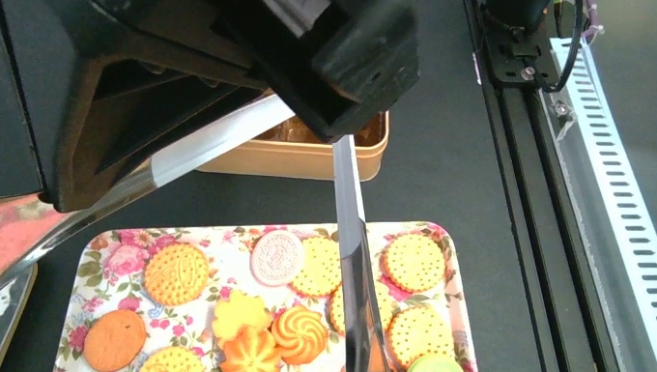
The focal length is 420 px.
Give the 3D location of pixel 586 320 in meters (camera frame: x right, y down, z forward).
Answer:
(0.209, 0.108, 0.337)

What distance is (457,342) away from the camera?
1.038 ft

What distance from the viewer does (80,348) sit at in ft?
1.01

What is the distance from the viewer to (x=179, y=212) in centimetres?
36.1

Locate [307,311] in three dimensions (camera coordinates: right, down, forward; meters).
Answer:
(-0.015, 0.093, 0.317)

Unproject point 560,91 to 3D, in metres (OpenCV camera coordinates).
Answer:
(0.245, -0.100, 0.434)

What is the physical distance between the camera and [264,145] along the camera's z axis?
33.8 cm

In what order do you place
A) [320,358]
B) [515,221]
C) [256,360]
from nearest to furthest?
[256,360] → [320,358] → [515,221]

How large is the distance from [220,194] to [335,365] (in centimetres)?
16.9

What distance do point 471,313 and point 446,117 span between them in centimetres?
18.8

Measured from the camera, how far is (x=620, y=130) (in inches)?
16.35

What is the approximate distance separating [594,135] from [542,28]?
0.14 metres

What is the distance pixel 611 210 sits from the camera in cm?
37.6

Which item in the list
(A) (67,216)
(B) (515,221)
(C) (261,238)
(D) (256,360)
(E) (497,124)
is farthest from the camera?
(E) (497,124)

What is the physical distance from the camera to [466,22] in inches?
18.72

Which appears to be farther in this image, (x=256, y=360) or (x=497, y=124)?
(x=497, y=124)

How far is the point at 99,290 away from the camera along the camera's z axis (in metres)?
0.33

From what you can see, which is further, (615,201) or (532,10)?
(532,10)

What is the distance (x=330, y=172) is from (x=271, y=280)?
0.345 feet

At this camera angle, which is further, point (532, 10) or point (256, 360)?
point (532, 10)

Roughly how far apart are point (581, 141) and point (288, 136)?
286mm

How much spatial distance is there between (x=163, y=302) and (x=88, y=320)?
2.32 inches

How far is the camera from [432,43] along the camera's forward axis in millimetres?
459
